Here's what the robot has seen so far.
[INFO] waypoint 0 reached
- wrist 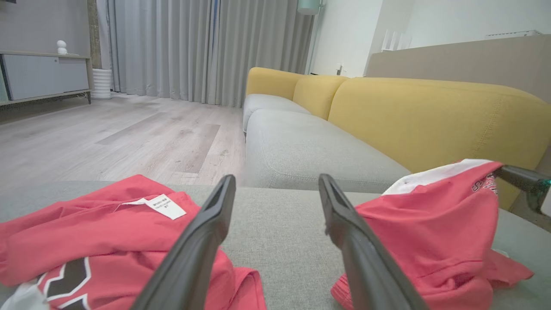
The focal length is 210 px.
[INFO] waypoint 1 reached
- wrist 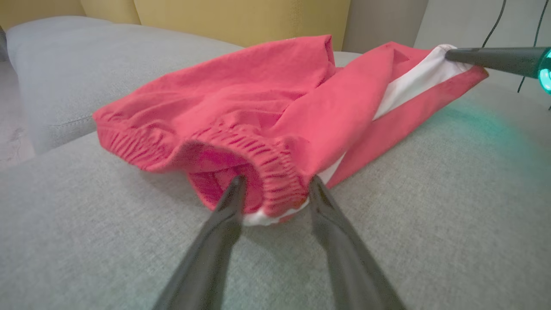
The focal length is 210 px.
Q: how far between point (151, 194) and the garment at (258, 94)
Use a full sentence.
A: distance from point (151, 194) to the garment at (258, 94) is roughly 0.1 meters
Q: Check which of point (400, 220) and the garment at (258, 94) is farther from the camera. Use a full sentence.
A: Comparing point (400, 220) with the garment at (258, 94), the object at greater depth is the garment at (258, 94).
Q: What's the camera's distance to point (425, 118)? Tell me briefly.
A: The z-distance from the camera to point (425, 118) is 0.2 meters.
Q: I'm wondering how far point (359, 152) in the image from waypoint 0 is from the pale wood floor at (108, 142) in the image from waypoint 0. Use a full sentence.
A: From the pale wood floor at (108, 142) in the image from waypoint 0 to point (359, 152) in the image from waypoint 0 it is 1.6 meters.
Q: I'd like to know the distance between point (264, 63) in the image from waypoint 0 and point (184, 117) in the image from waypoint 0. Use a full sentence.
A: The Euclidean distance from point (264, 63) in the image from waypoint 0 to point (184, 117) in the image from waypoint 0 measures 1.7 meters.
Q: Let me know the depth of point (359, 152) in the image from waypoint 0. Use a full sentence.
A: The z-distance from the camera to point (359, 152) in the image from waypoint 0 is 0.8 meters.
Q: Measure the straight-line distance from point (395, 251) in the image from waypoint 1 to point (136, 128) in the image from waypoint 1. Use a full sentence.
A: The distance separating point (395, 251) in the image from waypoint 1 and point (136, 128) in the image from waypoint 1 is roughly 0.2 meters.
